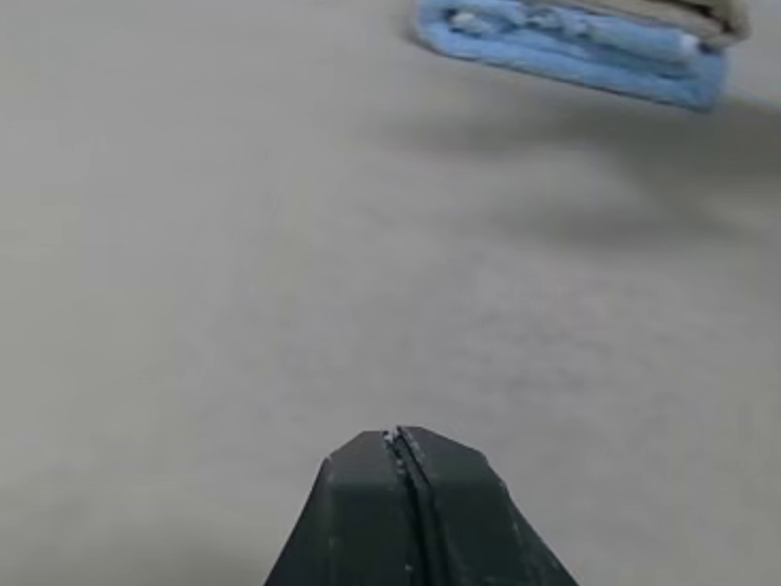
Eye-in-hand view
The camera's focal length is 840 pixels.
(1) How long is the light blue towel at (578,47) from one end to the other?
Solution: 0.163m
